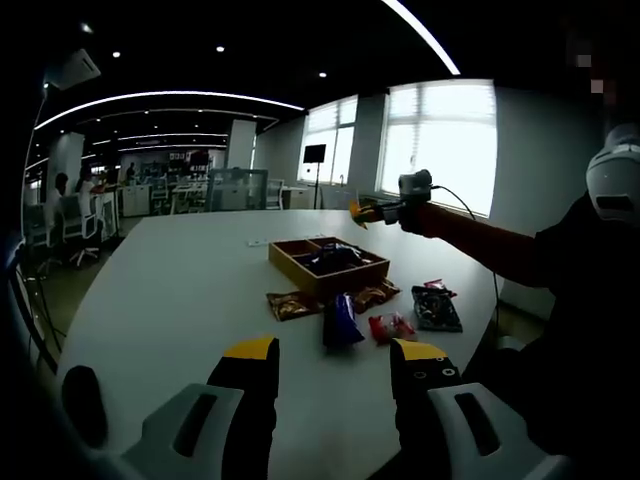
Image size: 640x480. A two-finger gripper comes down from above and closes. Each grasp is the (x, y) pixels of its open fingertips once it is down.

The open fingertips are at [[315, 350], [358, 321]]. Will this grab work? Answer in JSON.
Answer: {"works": false, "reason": "slips"}

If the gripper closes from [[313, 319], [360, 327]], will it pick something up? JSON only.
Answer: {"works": true}

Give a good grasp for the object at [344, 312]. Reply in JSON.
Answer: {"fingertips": [[314, 326], [359, 325]]}

